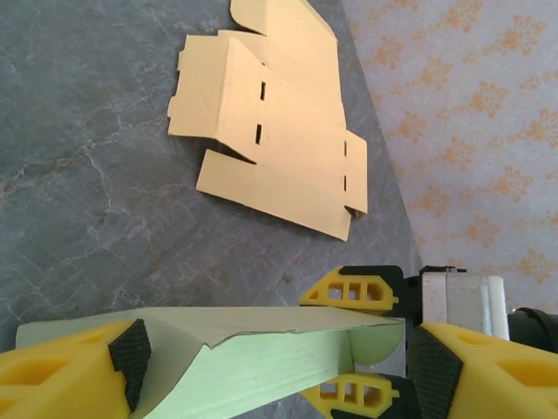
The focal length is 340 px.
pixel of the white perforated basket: Not found
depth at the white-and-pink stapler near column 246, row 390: Not in view
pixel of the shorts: No shorts in this image
